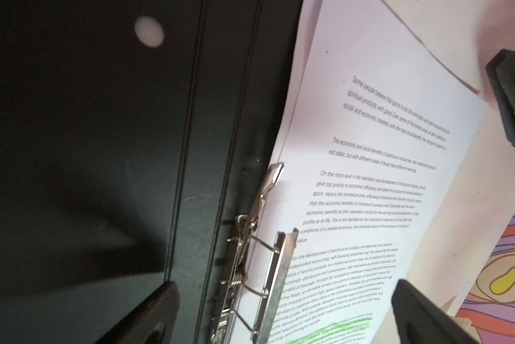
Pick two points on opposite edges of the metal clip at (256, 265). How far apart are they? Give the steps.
Real span ≈ 3.4 cm
Edge pixels: (225, 256), (286, 274)
Span in pixels = √((286 − 225)² + (274 − 256)²) = 64 px
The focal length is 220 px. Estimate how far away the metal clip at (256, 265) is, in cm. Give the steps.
Depth = focal length × real span / span in pixels = 220 × 3.4 / 64 = 11.7 cm
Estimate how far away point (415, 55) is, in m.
0.140
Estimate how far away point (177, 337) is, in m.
0.119
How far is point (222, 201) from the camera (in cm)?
10.4
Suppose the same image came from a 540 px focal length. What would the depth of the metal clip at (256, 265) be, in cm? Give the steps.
Depth = focal length × real span / span in pixels = 540 × 3.4 / 64 = 28.7 cm
